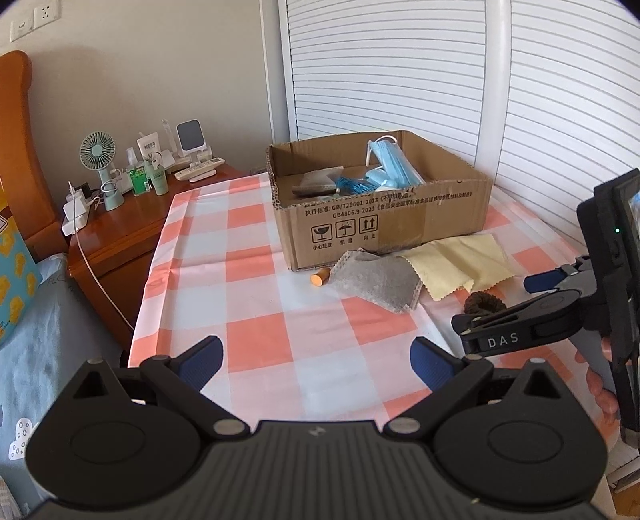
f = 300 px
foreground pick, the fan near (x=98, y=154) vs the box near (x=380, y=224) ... the box
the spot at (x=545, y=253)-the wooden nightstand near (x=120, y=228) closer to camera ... the spot at (x=545, y=253)
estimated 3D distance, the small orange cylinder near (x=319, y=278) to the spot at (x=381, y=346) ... 0.09 meters
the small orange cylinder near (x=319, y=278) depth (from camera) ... 0.28 meters
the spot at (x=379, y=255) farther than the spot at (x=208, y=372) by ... 0.20 meters
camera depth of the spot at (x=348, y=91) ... 0.76 meters
